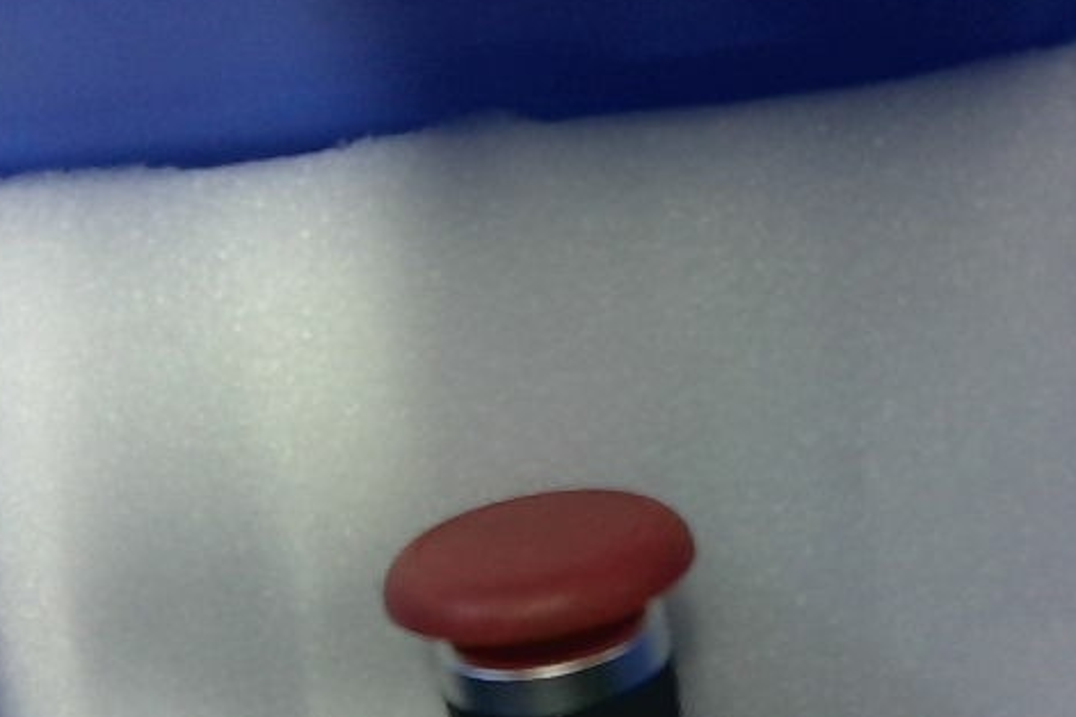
How much jaw opening does the red button at (526, 581) require? 3.7 centimeters.
